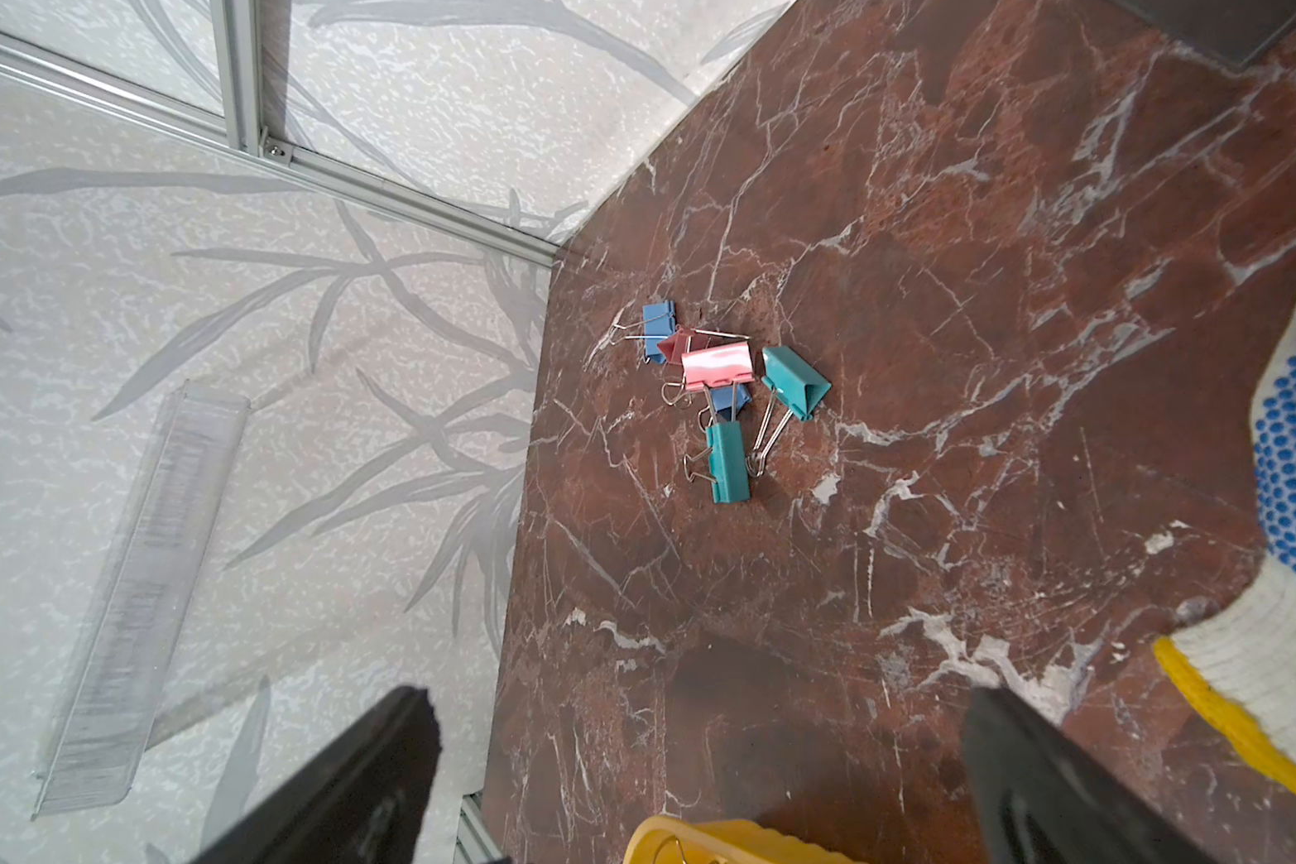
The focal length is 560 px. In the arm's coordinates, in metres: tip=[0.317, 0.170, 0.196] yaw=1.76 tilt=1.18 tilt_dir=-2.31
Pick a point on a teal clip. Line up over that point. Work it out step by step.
Teal clip: at (794, 378)
Spot straight below the gripper: (1144, 669)
Error right in the picture ≈ -0.140 m
Error up in the picture ≈ 0.144 m
Picture right, in the arm's axes = (cos(yaw), sin(yaw)) = (cos(1.76), sin(1.76)) = (-0.188, 0.982)
Picture up, in the arm's axes = (-sin(yaw), cos(yaw)) = (-0.982, -0.188)
Move = error right × picture right + error up × picture up = -0.140 × (-0.188, 0.982) + 0.144 × (-0.982, -0.188) = (-0.115, -0.165) m
Target = tip + move = (0.317, 0.170) + (-0.115, -0.165) = (0.202, 0.005) m
Distance to move = √((-0.115)² + (-0.165)²) = 0.201 m
Lined up to begin with (within 0.02 m)? 0.201 ≥ 0.02, so no
